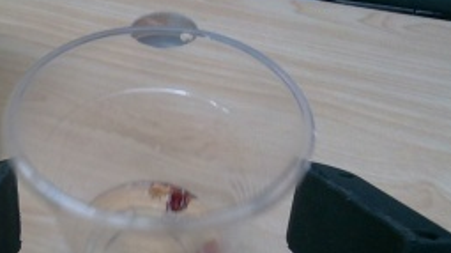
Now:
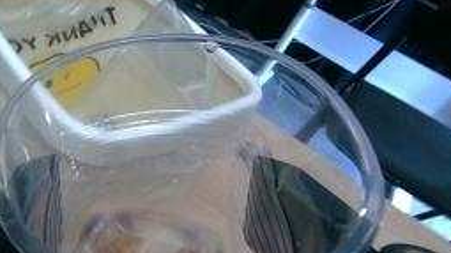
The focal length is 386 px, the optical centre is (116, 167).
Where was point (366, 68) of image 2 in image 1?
out of view
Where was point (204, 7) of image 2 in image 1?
out of view
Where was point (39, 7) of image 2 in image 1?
out of view
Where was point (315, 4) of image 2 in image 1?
out of view
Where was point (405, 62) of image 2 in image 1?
out of view
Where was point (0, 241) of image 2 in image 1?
on the gripper
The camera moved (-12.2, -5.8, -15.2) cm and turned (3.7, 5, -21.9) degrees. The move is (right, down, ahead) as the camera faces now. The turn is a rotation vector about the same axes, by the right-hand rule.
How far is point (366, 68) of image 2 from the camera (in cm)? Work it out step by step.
In image 1: out of view, so can't triangulate
Estimated depth ≈ 86.1 cm
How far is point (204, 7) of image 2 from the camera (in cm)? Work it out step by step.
In image 1: out of view, so can't triangulate
Estimated depth ≈ 214.5 cm
